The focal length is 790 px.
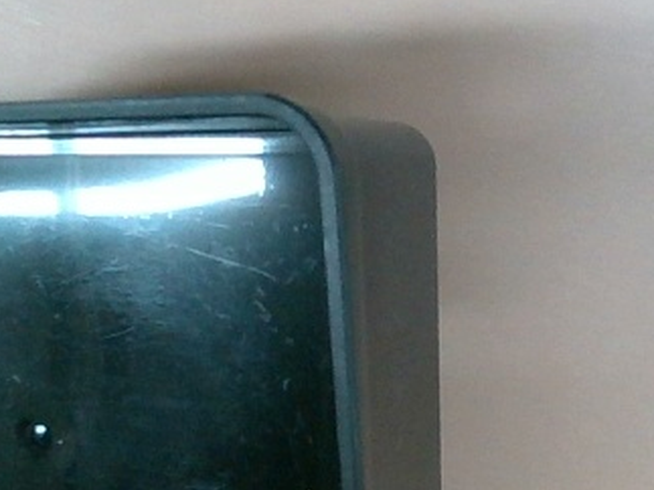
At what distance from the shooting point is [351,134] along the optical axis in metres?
0.150

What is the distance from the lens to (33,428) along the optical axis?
0.945 ft

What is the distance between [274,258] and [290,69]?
0.549 ft

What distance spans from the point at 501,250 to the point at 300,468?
171 mm

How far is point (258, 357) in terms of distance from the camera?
0.815 feet

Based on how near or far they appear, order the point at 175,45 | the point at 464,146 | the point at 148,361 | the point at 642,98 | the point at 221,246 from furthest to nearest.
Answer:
the point at 175,45 > the point at 464,146 > the point at 642,98 > the point at 148,361 > the point at 221,246

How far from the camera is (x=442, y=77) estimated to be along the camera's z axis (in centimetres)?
36.1

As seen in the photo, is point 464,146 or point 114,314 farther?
point 464,146

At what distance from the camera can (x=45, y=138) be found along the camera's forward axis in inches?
10.06

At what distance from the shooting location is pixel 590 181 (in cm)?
35.5

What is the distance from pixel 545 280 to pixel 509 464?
10.8 cm

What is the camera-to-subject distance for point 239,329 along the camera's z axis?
0.248 m

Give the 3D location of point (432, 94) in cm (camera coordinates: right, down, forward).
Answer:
(4.9, -7.0, 36.5)

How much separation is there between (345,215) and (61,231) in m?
0.152

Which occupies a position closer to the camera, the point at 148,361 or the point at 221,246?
the point at 221,246

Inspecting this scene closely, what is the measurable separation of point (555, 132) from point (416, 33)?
78 millimetres

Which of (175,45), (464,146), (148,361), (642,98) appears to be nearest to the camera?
(148,361)

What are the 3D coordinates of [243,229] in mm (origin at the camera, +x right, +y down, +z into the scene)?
(-24, -4, 239)

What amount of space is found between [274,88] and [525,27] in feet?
0.401

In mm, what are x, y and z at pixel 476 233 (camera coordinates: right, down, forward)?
(73, -5, 378)

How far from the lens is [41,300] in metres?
0.274

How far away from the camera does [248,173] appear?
0.233 metres

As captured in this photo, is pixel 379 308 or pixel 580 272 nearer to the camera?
pixel 379 308
